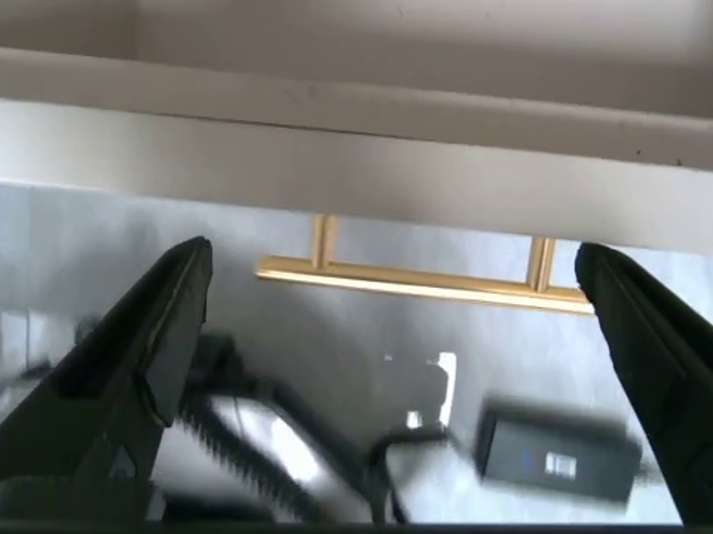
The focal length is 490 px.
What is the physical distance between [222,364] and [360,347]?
7.62 inches

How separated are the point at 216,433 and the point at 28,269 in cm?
43.4

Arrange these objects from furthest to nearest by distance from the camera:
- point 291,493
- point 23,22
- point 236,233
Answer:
1. point 236,233
2. point 291,493
3. point 23,22

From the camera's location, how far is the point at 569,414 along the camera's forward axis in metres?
0.710

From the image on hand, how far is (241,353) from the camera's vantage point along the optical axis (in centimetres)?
70.7

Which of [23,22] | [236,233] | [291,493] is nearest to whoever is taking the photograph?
[23,22]

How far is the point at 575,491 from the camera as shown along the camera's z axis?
69.2 centimetres

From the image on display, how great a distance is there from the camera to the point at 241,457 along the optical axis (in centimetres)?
44.9

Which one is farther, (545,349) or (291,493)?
(545,349)

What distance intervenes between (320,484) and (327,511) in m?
0.029

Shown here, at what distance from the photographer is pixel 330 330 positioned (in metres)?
0.697

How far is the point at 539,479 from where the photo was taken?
690mm

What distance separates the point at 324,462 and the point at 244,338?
0.281 metres

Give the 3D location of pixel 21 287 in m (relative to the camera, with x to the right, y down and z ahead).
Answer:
(-0.475, 0.028, 0.686)

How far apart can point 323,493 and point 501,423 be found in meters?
0.330

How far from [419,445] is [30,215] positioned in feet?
2.116

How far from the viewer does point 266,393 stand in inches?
18.39

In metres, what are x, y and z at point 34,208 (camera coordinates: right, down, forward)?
(-0.444, -0.081, 0.668)

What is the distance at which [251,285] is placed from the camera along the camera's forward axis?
0.690 metres

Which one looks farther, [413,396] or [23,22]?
[413,396]

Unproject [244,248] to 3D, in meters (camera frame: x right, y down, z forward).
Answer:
(-0.154, -0.026, 0.666)

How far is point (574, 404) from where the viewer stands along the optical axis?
706mm

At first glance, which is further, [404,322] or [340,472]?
[404,322]
